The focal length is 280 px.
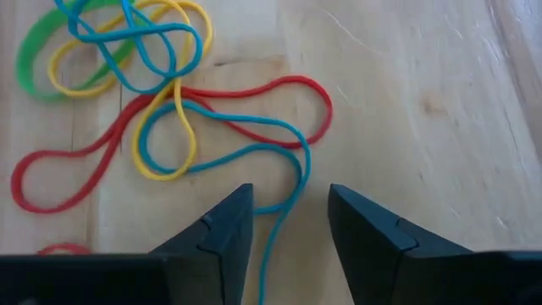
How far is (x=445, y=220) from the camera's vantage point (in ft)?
0.340

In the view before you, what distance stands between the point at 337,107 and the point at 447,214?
59mm

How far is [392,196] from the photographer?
0.351 ft

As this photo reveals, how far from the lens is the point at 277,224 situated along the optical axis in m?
0.109

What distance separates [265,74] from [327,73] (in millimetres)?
27

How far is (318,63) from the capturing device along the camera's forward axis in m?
0.120

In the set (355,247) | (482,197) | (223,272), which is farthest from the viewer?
(482,197)

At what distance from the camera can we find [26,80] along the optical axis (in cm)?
13.0

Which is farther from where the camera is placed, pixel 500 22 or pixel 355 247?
pixel 500 22

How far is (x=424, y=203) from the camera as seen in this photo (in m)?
0.106

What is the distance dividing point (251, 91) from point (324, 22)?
0.151ft

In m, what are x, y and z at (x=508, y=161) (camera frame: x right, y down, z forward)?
(0.092, 0.004, 0.106)

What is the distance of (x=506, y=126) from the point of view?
0.355ft

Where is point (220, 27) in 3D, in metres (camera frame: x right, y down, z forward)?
(-0.023, -0.057, 0.128)

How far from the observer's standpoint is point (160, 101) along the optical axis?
0.396ft

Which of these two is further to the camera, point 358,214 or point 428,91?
point 428,91

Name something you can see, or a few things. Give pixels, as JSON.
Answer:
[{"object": "blue rubber band", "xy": [292, 158]}]

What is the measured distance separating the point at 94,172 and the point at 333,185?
0.334 ft
